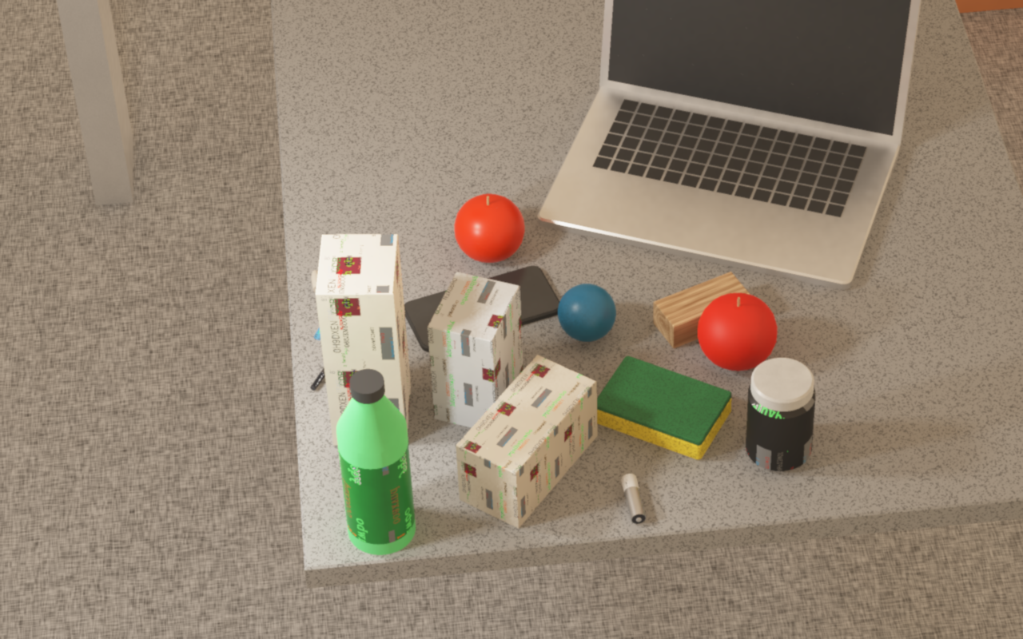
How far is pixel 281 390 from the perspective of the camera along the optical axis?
3.755m

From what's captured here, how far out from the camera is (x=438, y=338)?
2474 millimetres

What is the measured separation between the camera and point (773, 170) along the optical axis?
2770 mm

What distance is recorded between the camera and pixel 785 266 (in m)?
2.671

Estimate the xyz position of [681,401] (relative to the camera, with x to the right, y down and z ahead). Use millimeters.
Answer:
(159, 77, 2527)

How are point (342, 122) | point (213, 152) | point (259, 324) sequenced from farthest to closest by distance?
point (213, 152), point (259, 324), point (342, 122)

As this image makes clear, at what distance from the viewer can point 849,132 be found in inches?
110.43

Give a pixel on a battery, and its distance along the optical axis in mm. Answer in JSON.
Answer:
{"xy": [633, 498], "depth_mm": 2460}

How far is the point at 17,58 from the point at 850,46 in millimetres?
1912

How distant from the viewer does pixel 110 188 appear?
4.009m

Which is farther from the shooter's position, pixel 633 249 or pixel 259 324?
pixel 259 324

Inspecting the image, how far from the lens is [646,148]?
110.24 inches

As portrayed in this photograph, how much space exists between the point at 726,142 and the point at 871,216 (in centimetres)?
18.2

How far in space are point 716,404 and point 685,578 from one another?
100.6 centimetres

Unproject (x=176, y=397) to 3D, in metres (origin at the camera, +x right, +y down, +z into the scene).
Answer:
(-0.467, 0.109, 3.752)

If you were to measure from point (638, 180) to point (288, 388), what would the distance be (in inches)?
43.73

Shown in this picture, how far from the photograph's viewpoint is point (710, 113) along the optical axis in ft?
9.307

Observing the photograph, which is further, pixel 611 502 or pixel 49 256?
pixel 49 256
